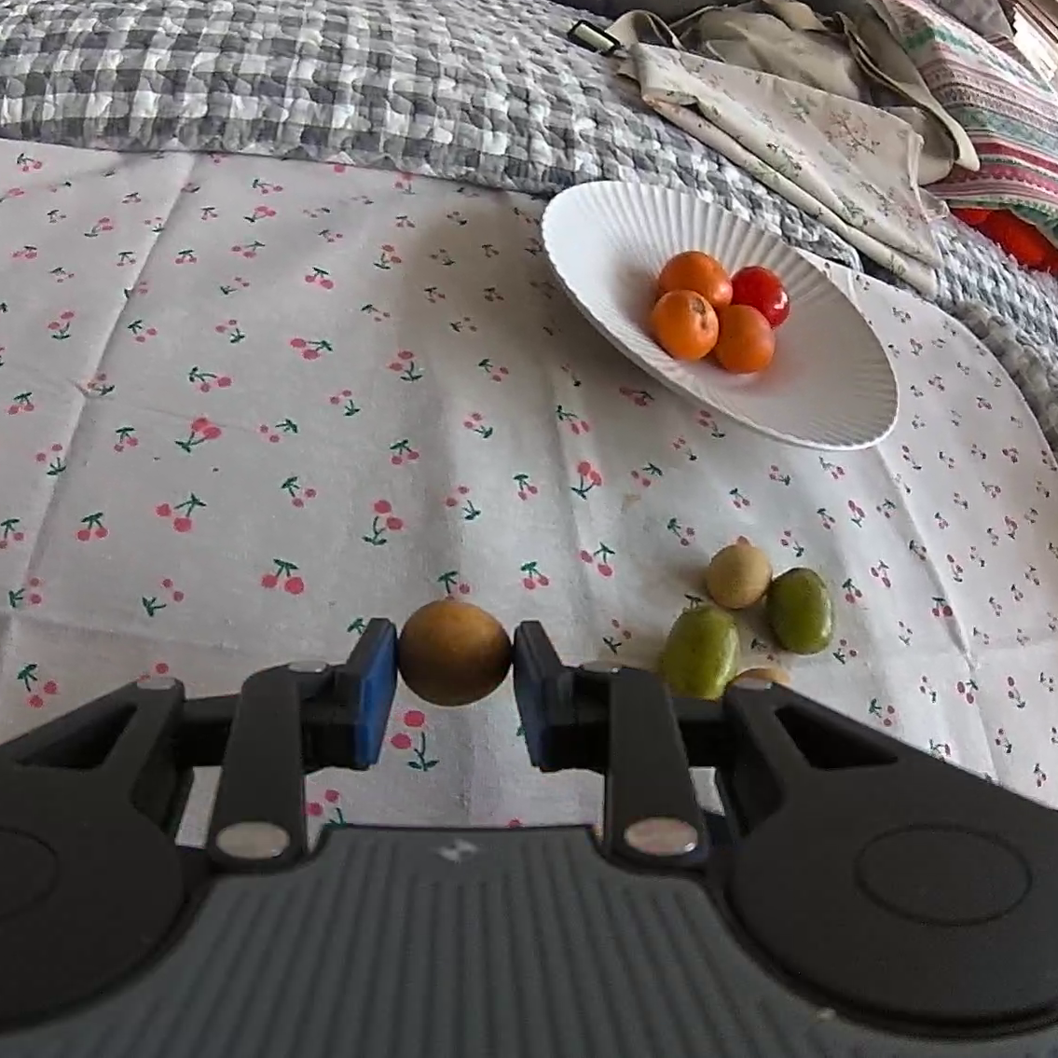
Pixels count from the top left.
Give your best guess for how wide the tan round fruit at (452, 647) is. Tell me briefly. About 24 mm.
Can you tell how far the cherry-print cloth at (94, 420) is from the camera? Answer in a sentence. That's 242 mm.
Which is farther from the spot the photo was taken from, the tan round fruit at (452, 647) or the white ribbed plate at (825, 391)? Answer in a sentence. The white ribbed plate lies farther out.
